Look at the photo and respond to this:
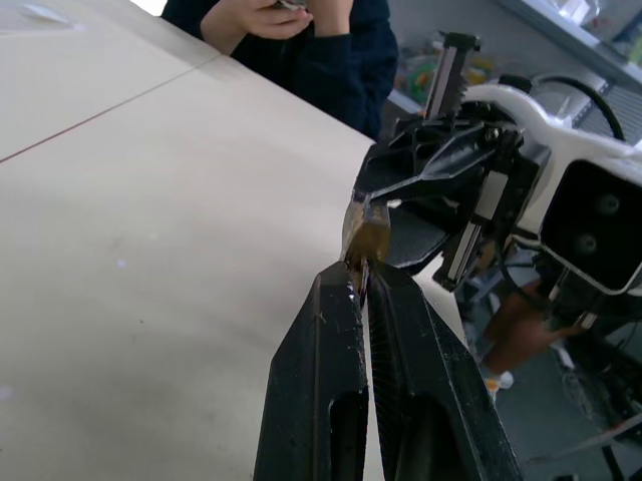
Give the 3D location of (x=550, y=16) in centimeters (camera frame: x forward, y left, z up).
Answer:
(99.4, -58.5, 57.9)

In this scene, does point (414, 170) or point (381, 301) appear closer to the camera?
point (381, 301)

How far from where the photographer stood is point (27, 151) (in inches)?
10.15

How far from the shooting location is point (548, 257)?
15.0cm

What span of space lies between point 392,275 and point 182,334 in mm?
164

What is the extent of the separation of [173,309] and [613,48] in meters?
1.291

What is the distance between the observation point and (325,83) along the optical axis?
0.661m

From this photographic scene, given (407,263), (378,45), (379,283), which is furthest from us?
(378,45)

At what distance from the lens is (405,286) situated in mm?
80

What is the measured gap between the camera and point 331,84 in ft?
2.172

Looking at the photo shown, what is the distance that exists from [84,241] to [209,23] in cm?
50.3

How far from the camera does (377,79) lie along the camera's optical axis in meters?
0.752

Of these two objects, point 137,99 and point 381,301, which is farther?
point 137,99

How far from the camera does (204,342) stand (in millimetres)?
217

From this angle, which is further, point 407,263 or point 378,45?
point 378,45

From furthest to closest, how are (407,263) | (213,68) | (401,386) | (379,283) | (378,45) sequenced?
(378,45)
(213,68)
(407,263)
(379,283)
(401,386)

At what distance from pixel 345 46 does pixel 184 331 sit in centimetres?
57.0

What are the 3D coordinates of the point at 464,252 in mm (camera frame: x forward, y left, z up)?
(162, -59, -4)

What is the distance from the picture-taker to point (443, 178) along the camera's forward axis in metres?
0.132

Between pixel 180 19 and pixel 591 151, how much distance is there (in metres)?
0.674

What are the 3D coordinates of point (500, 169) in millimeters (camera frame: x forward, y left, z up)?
(149, -68, 28)

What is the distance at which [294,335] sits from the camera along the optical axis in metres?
0.070

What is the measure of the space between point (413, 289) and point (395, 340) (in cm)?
1.5
